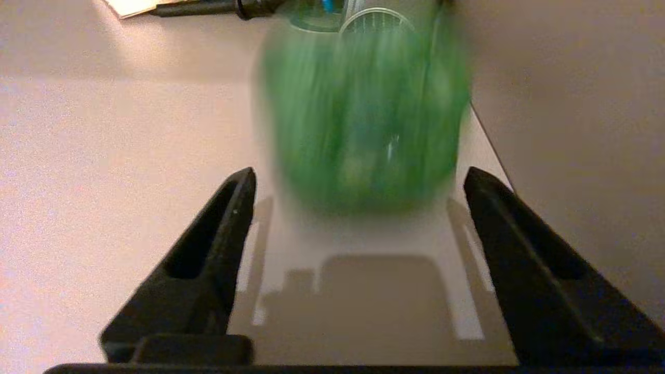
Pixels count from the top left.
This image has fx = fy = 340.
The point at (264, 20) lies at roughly 314 mm from the camera.
